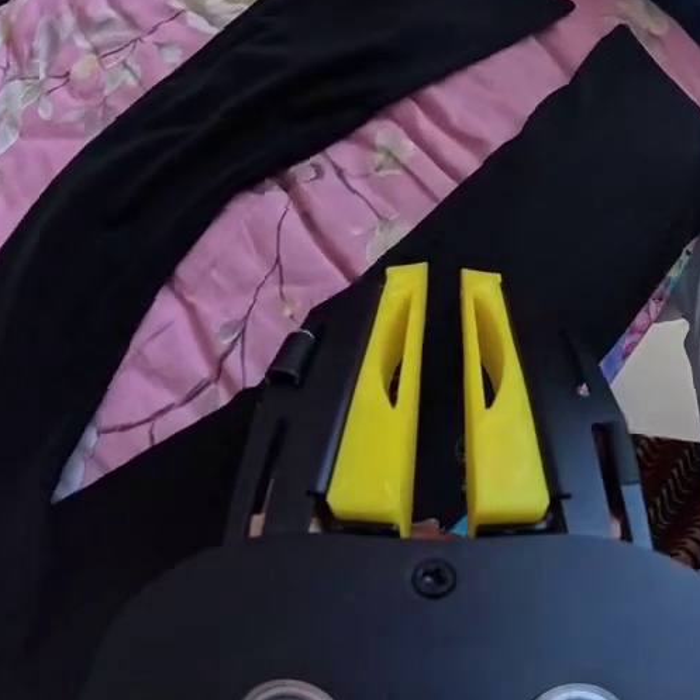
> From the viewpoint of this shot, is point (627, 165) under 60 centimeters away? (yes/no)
yes
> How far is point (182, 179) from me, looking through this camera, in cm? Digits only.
27.5
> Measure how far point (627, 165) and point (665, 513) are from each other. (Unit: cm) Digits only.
40.8
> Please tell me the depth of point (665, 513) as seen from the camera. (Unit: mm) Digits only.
362
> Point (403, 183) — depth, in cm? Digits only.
27.5
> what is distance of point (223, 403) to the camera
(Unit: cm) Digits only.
26.2
